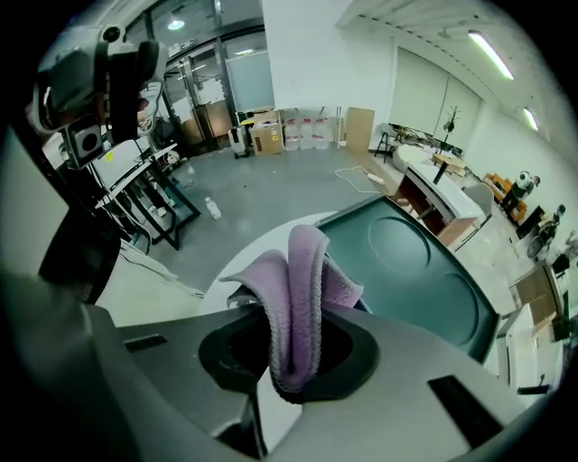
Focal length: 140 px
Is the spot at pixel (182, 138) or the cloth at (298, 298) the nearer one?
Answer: The cloth at (298, 298).
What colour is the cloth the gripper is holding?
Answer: The cloth is purple.
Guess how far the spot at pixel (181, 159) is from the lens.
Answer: About 2.74 m.
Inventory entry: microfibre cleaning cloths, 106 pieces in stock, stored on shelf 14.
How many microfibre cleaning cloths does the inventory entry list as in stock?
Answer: The entry lists 106 pieces in stock.
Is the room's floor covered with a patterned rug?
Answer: No, the floor is plain and grey.
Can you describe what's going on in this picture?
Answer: A robot's gripper holds a folded piece of fabric near a dark green tray in a bright workshop-like room, with cardboard boxes, tables and equipment around it.
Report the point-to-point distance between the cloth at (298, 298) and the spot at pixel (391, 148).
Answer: About 3.82 m.
